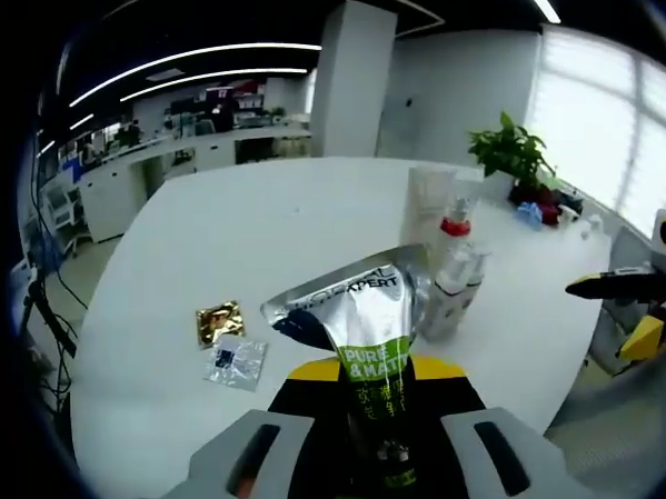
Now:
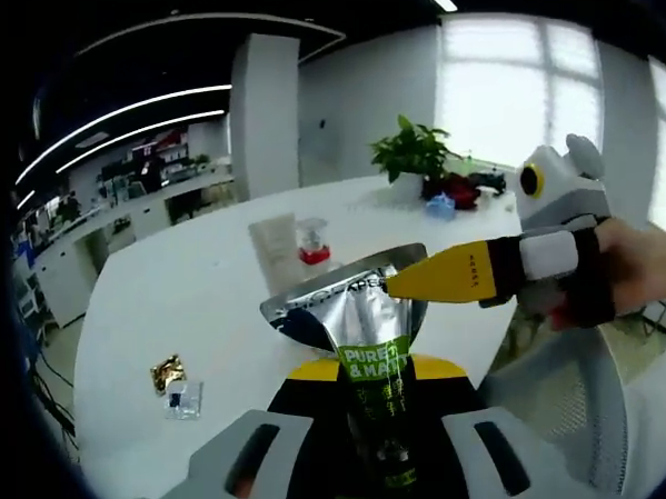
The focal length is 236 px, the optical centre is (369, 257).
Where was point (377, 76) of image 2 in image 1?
[472, 68]
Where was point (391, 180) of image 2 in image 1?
[486, 175]
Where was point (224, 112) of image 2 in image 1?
[306, 72]
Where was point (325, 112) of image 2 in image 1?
[413, 92]
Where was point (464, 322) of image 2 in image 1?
[553, 337]
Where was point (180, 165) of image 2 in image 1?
[253, 113]
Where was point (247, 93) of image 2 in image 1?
[337, 57]
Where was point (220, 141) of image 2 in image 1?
[298, 99]
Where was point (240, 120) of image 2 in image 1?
[326, 82]
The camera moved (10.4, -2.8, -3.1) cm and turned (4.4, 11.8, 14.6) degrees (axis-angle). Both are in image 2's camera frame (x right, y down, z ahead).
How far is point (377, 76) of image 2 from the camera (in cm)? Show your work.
Match in image 1: (472, 68)
Lens distortion: too large to triangulate
Depth ~ 220.3 cm
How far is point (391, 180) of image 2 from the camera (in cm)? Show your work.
Match in image 1: (486, 175)
Lens distortion: too large to triangulate
Depth ~ 93.3 cm
